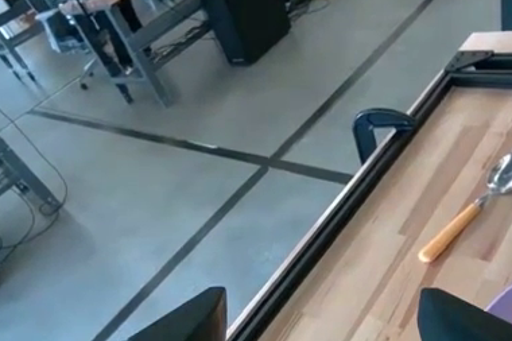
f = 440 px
What distance separates the yellow handle seen at column 441, row 241 from the camera? Give it in inches. Answer in JSON.
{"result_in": 19.6}
The yellow handle seen at column 441, row 241, left or right of the fingertips, and how much? Give it in inches. Answer in JSON. Positive means right.
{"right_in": 6.2}
